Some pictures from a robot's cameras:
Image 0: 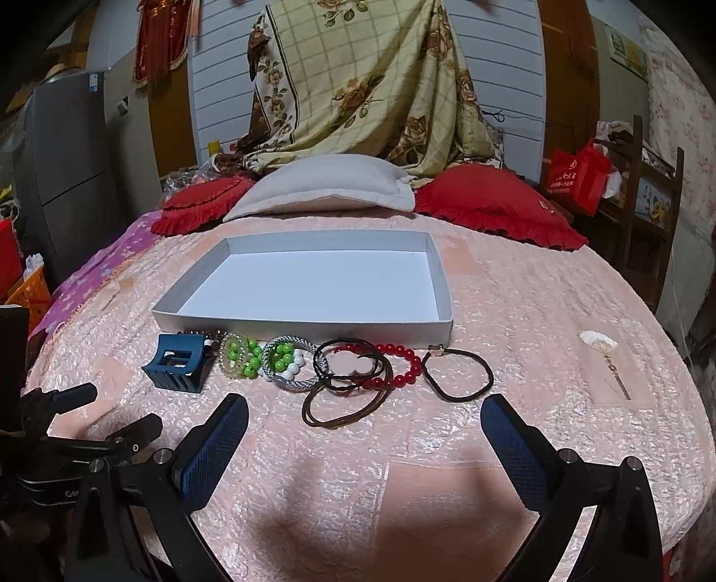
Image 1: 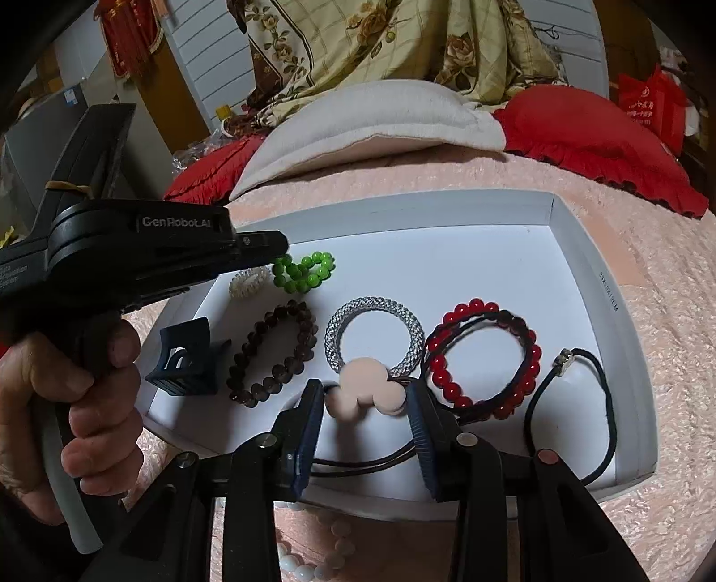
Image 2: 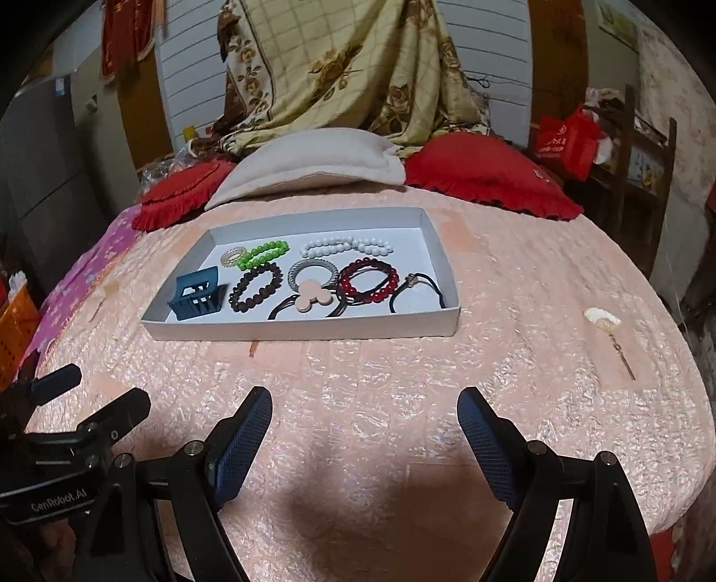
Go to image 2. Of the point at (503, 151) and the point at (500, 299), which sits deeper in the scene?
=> the point at (503, 151)
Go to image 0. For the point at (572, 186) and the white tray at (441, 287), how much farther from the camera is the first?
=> roughly 18.4 inches
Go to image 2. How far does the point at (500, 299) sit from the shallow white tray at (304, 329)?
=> roughly 7.9 inches
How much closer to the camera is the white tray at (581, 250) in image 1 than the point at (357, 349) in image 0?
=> 3.8 inches
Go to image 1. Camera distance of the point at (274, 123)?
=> roughly 26.6 inches
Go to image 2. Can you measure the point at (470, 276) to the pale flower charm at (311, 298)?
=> roughly 7.0 inches
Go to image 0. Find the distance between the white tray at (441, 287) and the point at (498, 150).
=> roughly 42.9 inches
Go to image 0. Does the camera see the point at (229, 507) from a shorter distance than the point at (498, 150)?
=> yes
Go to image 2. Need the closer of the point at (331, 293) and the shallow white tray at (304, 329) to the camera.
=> the shallow white tray at (304, 329)
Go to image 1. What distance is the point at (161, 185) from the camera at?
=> roughly 48.5 inches
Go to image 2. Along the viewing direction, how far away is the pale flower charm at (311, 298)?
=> roughly 10.7 inches
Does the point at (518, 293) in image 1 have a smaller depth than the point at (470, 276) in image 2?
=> yes
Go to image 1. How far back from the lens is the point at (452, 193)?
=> roughly 7.6 inches
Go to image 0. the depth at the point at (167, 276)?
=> roughly 15.2 inches
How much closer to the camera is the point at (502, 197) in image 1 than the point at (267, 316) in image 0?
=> 4.4 inches
